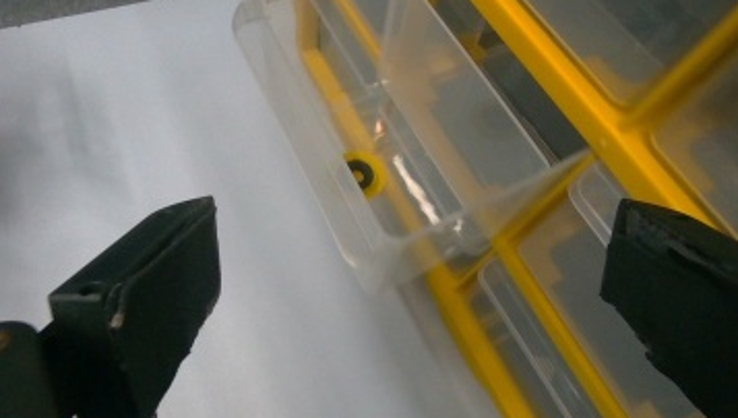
Give me the depth of the spot at pixel column 178, row 139. [inches]
roughly 14.6 inches
Which is closest to the camera between the spot at pixel column 5, row 58 and the spot at pixel column 596, row 253?
the spot at pixel column 596, row 253
Depth reading at the spot at pixel column 517, row 334, in inches?
roughly 9.3 inches
